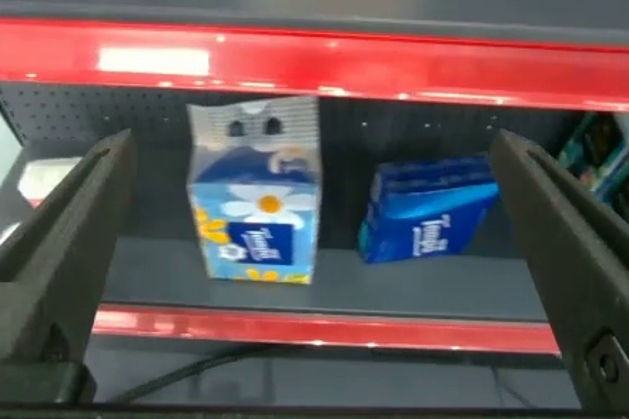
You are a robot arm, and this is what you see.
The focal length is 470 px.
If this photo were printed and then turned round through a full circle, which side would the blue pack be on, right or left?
right
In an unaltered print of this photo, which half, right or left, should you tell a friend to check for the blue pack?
right
